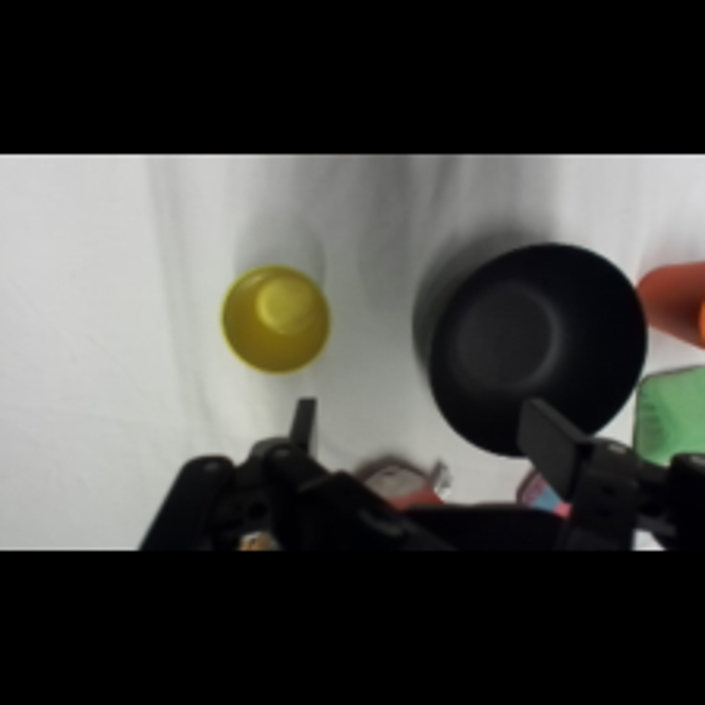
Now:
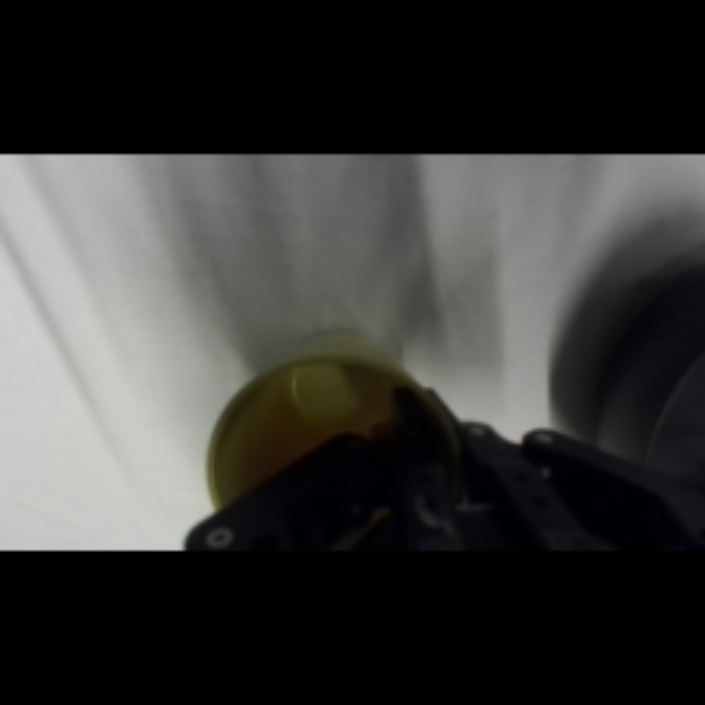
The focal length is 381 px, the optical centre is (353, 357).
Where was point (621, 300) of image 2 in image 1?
[454, 283]
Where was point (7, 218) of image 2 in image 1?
[147, 180]
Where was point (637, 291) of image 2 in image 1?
[462, 279]
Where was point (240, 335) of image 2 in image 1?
[246, 262]
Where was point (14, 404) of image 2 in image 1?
[116, 277]
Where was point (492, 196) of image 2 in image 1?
[386, 214]
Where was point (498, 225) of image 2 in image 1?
[389, 229]
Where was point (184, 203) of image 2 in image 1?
[233, 189]
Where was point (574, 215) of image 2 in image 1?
[428, 232]
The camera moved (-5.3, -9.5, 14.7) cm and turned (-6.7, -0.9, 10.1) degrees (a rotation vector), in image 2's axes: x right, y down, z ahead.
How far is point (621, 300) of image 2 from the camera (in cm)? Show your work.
In image 1: (454, 283)
Lens distortion: small
Without the rotation = (454, 283) rotated by (6.7, 0.9, -10.1) degrees = (445, 217)
Parallax in x = 445 - 621 = -176 px
Pixels from centre = 445 - 353 = 92 px
Depth = (focal length · move right - pixels from centre · move ahead) / parallax = (381 · (-5.3) - 92 · 14.7) / (-176) = (-2019.3 - 1352.4) / (-176) = -3371.7 / (-176) = 19.2 cm
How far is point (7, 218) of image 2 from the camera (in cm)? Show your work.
In image 1: (147, 180)
Lens distortion: small
Without the rotation = (147, 180) rotated by (6.7, 0.9, -10.1) degrees = (110, 166)
Parallax in x = 110 - 7 = 103 px
Pixels from centre = 110 - 353 = -243 px
Depth = (focal length · move right - pixels from centre · move ahead) / parallax = (381 · (-5.3) - (-243) · 14.7) / 103 = (-2019.3 - (-3572.1)) / 103 = 1552.8 / 103 = 15.1 cm
